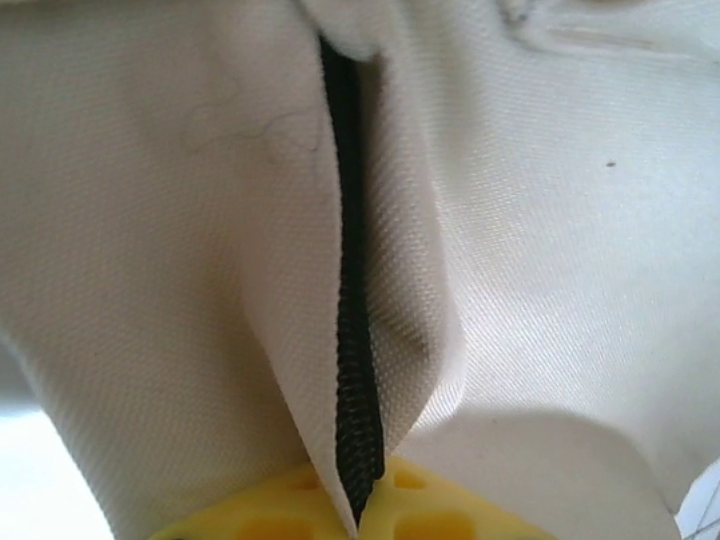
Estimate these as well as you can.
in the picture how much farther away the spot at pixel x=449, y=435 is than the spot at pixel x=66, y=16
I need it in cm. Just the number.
6.6
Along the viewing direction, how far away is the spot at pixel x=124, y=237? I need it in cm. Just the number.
7.3
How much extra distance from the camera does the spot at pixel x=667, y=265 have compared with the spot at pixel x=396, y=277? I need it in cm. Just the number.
6.9
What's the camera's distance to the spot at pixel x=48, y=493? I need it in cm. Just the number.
9.8
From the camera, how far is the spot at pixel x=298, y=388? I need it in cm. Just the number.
7.6
